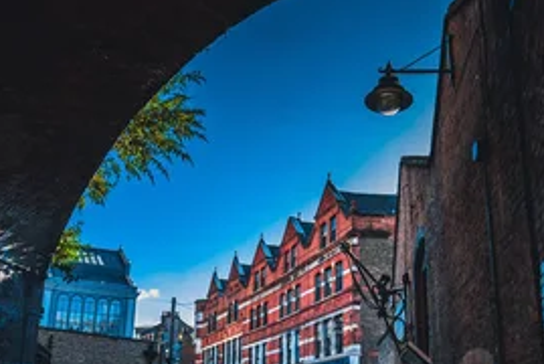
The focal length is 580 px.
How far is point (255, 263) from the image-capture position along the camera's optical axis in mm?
48421

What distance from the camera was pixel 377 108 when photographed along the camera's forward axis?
767 centimetres

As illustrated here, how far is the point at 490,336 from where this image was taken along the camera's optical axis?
6.66 meters

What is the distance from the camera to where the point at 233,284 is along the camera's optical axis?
5257 cm

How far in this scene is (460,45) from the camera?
8.82m

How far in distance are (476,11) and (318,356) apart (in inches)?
1198

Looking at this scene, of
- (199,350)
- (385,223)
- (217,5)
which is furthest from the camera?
(199,350)

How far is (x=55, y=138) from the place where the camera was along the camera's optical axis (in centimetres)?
965

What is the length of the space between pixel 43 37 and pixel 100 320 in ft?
135

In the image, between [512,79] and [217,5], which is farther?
[217,5]

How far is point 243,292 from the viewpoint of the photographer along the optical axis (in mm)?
49903

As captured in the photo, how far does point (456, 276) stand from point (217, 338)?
48781mm

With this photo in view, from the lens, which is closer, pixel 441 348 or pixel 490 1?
pixel 490 1

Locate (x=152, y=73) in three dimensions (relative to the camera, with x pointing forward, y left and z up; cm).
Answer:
(851, 167, 146)

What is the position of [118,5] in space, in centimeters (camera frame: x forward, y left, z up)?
(730, 181, 203)

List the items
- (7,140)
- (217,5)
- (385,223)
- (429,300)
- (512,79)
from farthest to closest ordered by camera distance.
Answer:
(385,223) → (429,300) → (7,140) → (217,5) → (512,79)

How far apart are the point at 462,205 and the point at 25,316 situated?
981 centimetres

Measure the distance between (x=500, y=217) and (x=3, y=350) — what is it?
10710mm

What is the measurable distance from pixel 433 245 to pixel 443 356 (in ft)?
6.95

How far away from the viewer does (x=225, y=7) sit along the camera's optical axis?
25.0 ft

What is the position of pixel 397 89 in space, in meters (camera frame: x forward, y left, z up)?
(7.50, -1.57, 1.10)

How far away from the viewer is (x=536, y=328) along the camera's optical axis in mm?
5128

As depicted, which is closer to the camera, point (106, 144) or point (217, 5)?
point (217, 5)
